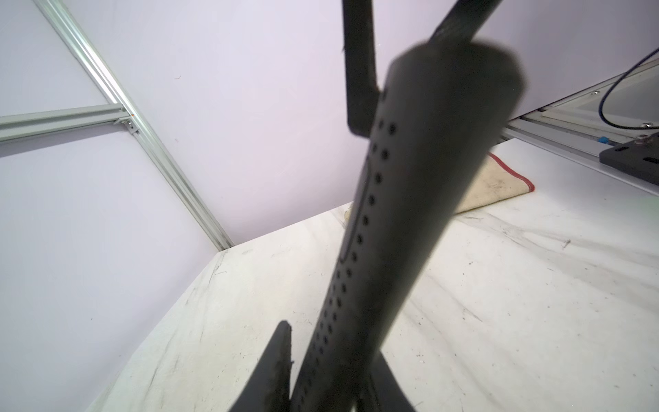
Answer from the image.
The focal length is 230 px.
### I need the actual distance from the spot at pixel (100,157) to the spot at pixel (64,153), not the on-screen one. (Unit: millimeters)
About 56 millimeters, straight-line.

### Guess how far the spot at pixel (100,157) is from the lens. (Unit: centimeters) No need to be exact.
Estimated at 49 centimeters.

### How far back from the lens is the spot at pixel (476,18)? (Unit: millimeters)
About 69 millimeters.

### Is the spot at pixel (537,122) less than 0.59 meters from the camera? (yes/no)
yes

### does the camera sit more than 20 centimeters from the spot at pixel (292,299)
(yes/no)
yes

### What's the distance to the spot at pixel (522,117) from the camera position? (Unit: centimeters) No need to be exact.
That's 45 centimeters.

